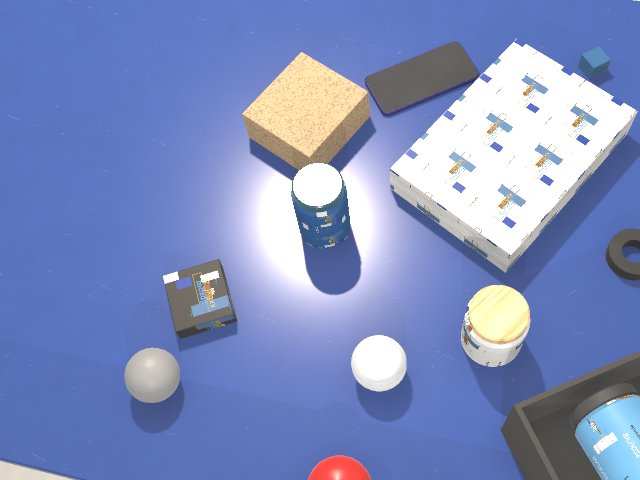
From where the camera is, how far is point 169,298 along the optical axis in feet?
3.380

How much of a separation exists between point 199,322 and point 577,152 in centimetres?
53.2

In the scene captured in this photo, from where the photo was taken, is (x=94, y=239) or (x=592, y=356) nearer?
(x=592, y=356)

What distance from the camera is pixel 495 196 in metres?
1.022

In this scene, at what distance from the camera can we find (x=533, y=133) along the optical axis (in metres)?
1.057

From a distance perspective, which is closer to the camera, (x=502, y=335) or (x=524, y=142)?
(x=502, y=335)

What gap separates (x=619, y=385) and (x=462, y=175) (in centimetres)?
33.1

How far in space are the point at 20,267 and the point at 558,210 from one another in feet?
2.390

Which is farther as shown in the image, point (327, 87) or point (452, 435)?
point (327, 87)

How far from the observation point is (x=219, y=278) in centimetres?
103.6

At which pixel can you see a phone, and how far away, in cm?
(421, 78), 116.9 cm

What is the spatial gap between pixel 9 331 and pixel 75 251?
0.445ft

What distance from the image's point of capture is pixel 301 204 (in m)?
0.975

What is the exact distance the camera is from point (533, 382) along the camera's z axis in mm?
971

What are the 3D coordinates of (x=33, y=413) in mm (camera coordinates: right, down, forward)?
(-360, 218, 1009)

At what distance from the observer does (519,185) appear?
3.365 ft

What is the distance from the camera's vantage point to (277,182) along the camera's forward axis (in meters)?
1.124

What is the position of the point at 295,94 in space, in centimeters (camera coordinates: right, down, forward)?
(-3.4, -20.1, 111.2)

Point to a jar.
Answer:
(495, 325)
